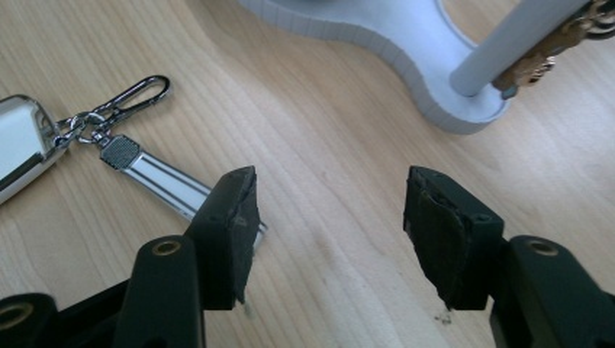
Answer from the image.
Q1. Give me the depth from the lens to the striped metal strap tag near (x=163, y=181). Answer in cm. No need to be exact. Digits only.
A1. 15

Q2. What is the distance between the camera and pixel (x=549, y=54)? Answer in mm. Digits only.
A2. 150

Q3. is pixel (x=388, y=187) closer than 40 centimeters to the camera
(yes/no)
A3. Yes

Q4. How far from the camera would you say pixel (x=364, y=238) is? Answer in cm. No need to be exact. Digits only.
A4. 17

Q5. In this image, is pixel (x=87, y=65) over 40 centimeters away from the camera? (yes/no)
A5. No

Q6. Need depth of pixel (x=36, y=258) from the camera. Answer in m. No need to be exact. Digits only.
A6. 0.14

